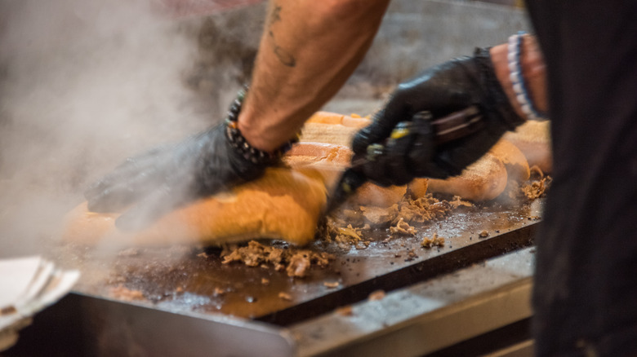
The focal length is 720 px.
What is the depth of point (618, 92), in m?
0.454
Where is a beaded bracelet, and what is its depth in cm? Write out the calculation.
Pixel: (520, 79)
Opposite edges: (510, 37), (531, 119)
Apparent size = sqrt((531 - 510)^2 + (119 - 37)^2) = 85 px
Physical size: about 7.3 cm
Distance = focal length * physical size / apparent size = 720 * 7.3 / 85 = 61.8 cm
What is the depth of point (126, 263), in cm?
71.4
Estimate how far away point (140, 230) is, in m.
0.729
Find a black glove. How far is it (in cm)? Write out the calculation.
Pixel: (178, 174)
Opposite edges: (88, 207), (279, 150)
Apparent size = sqrt((279 - 88)^2 + (207 - 150)^2) = 199 px
Physical size: about 20.5 cm
Distance = focal length * physical size / apparent size = 720 * 20.5 / 199 = 74.2 cm
